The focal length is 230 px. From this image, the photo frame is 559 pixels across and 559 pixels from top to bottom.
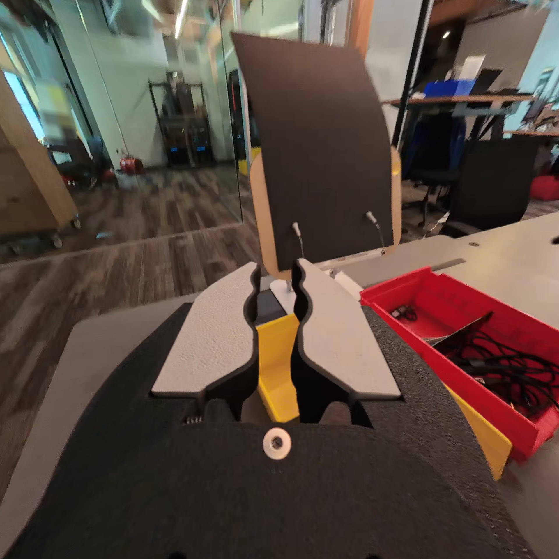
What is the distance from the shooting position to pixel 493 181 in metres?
1.29

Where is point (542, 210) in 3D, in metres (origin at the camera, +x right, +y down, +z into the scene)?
(3.497, -0.911, 3.118)

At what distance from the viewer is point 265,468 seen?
0.150 ft

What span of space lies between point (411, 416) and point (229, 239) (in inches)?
104.26

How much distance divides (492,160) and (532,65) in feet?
19.90

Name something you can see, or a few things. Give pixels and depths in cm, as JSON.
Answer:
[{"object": "upright black board", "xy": [317, 151], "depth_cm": 44.2}, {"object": "red bin", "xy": [423, 296], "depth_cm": 55.8}, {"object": "grey table", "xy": [499, 242], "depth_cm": 91.5}, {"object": "yellow bin", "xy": [277, 357], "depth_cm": 42.9}]

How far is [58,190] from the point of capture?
2.49m

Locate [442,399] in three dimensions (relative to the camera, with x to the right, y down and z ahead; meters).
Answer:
(0.043, 0.032, 0.062)

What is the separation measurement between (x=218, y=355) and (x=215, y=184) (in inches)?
201.36

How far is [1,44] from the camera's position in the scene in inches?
152.42

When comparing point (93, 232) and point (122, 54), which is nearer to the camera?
point (93, 232)

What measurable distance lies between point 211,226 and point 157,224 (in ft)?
2.38

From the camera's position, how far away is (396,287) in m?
0.51

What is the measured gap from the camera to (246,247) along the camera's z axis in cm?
242.8

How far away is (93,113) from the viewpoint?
15.897 feet

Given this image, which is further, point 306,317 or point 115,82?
point 115,82

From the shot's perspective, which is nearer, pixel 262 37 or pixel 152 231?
pixel 262 37

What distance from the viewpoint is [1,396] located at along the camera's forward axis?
1.16 m
